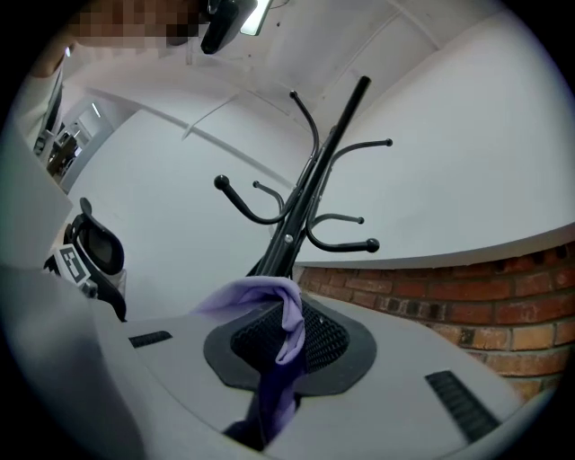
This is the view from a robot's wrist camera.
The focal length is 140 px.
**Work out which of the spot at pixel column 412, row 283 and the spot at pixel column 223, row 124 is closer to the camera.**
the spot at pixel column 412, row 283

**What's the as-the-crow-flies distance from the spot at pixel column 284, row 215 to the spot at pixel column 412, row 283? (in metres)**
~0.45 meters

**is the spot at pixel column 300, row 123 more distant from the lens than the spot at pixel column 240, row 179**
yes

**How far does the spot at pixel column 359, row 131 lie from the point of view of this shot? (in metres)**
~0.98 meters

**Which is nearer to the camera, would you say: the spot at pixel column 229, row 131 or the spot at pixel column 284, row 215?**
the spot at pixel column 284, row 215

